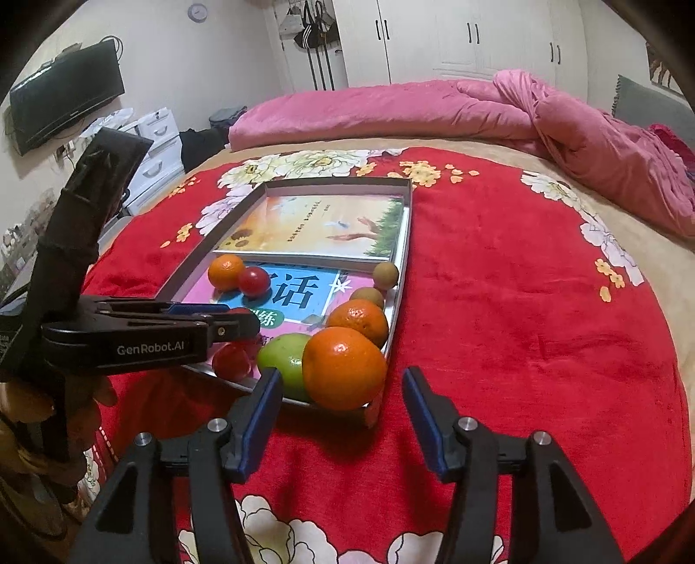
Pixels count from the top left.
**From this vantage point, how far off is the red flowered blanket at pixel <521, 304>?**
The red flowered blanket at pixel <521, 304> lies at roughly 19.0 cm from the camera.

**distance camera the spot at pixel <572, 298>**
Measured from the camera, the spot at pixel <572, 298> is 17.8 cm away.

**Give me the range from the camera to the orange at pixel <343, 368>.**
Relative to the camera, the orange at pixel <343, 368> sits at a depth of 11.4 cm.

